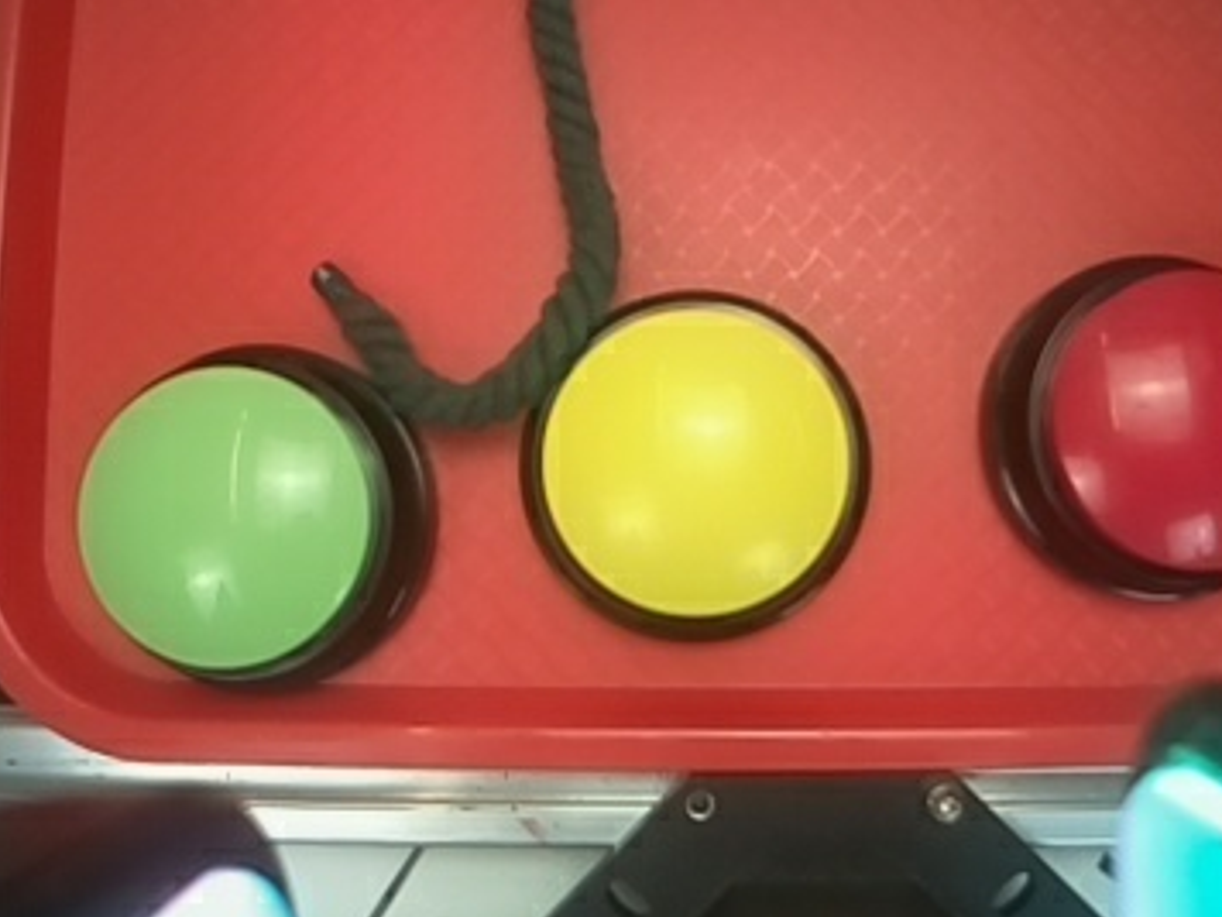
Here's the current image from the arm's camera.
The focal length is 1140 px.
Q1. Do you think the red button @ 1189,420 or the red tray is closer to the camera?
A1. The red button

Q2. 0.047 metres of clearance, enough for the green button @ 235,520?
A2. No

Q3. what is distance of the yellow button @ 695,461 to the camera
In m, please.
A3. 0.251 metres

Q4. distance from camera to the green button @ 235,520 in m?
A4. 0.242 metres

